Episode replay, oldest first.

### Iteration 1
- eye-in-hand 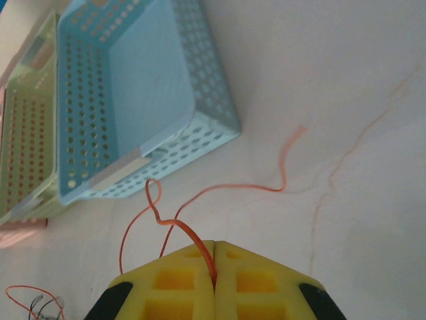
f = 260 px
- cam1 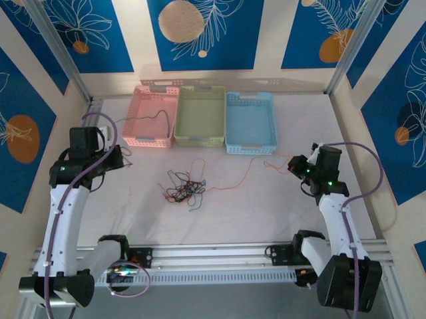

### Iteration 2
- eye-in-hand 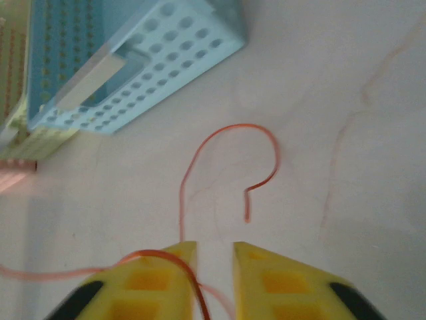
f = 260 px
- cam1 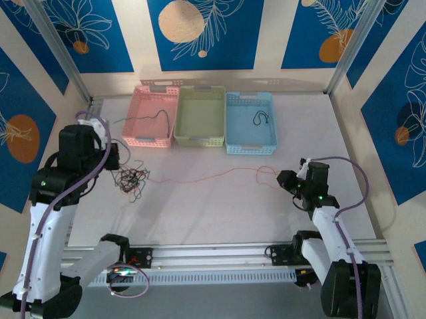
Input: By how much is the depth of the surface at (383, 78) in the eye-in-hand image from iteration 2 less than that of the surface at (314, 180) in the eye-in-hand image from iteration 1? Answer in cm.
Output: 7.0 centimeters.
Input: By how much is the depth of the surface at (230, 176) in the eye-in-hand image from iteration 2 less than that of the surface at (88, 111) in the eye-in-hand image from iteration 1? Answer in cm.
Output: 17.5 centimeters.
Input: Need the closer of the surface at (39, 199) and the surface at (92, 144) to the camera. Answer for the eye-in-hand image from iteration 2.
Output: The surface at (92, 144).
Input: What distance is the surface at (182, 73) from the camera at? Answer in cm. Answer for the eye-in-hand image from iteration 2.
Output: 21.1 centimeters.
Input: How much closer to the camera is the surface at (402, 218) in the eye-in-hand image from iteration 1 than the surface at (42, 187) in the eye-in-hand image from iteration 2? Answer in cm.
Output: 25.0 centimeters.
